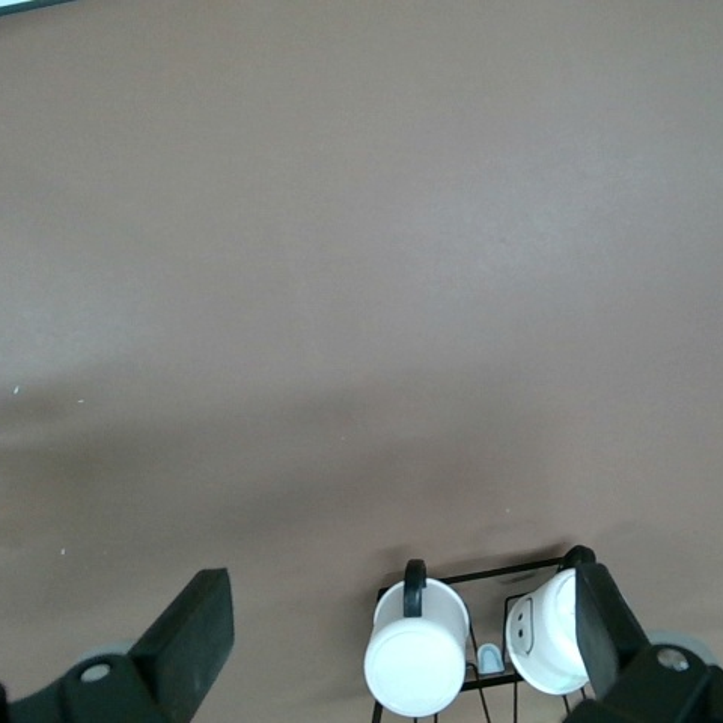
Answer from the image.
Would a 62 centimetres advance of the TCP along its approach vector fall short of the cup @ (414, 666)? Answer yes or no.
No
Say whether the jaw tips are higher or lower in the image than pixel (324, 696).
Higher
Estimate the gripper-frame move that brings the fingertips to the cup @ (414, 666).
Left by 1.1 centimetres; down by 24.1 centimetres; forward by 31.4 centimetres
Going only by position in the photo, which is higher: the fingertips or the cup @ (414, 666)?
The fingertips
